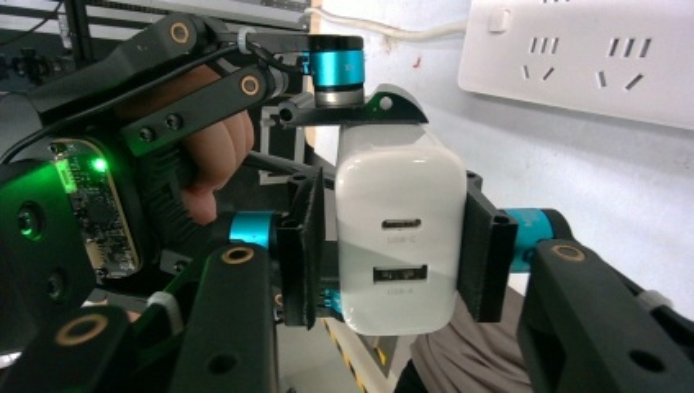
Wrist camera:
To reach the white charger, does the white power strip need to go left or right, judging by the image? left
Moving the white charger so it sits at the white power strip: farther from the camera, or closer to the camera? farther
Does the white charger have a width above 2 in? nope
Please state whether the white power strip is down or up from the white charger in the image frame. up
